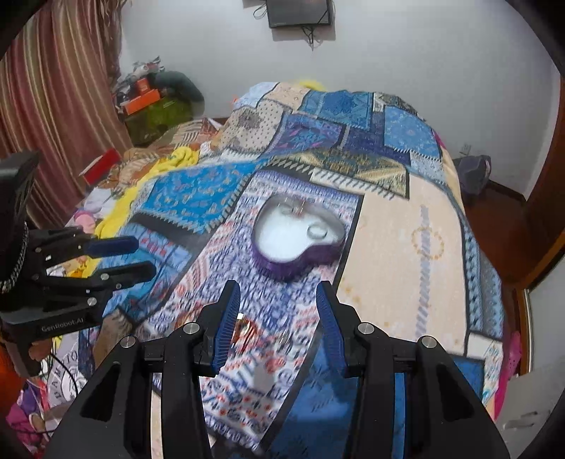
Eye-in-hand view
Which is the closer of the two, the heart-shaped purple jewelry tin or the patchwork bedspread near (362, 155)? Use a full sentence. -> Of the two, the heart-shaped purple jewelry tin and the patchwork bedspread, the one nearest the camera is the heart-shaped purple jewelry tin.
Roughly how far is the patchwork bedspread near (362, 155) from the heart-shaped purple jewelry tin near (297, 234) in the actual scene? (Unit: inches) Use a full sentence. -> In the real scene, the patchwork bedspread near (362, 155) and the heart-shaped purple jewelry tin near (297, 234) are separated by 9.6 inches, point to point.
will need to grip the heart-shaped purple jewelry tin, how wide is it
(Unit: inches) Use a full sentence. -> For the heart-shaped purple jewelry tin, the width is 3.8 inches.
